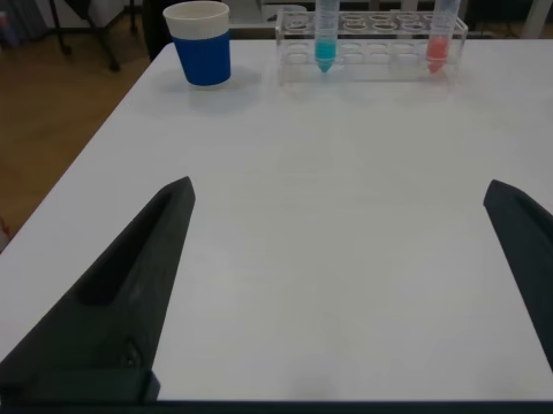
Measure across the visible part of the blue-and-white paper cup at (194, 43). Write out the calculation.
Physical size: about 6.3 cm
Edge pixels: (175, 44), (228, 43)
Size in pixels = sqrt((228 - 175)^2 + (44 - 43)^2) = 53 px
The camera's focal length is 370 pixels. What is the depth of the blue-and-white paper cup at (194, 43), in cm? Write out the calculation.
Distance from the camera = focal length * physical size / size in pixels = 370 * 6.3 / 53 = 44.0 cm
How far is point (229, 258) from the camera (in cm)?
28.8
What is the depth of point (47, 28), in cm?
273.7
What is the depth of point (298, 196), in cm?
34.0
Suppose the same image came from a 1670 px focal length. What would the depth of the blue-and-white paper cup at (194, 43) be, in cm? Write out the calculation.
Distance from the camera = focal length * physical size / size in pixels = 1670 * 6.3 / 53 = 198.5 cm
